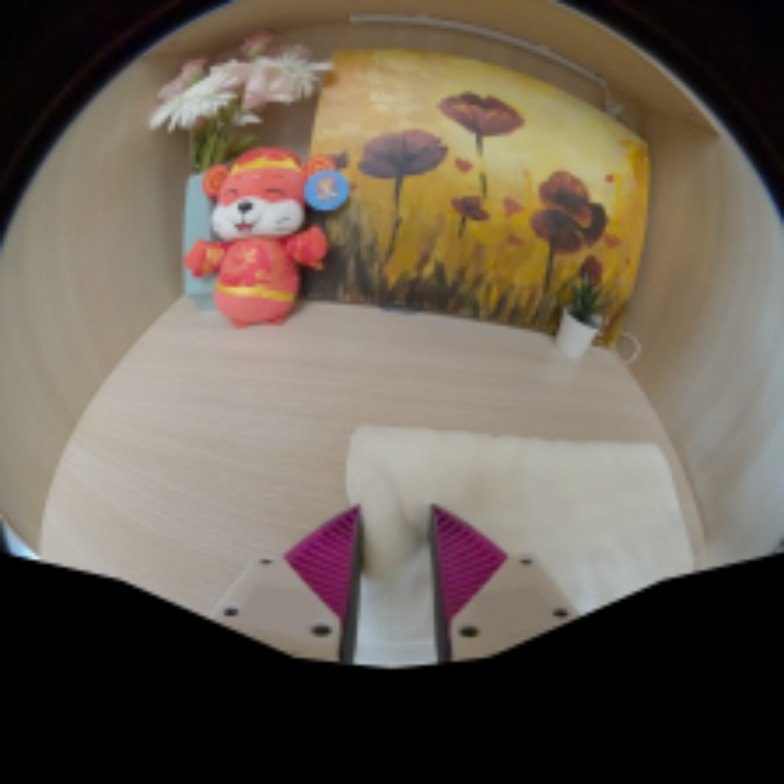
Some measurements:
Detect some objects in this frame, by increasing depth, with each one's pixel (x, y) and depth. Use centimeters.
1. red tiger plush toy: [260, 204], 25.5 cm
2. light blue vase: [197, 204], 26.5 cm
3. small potted plant: [579, 327], 33.9 cm

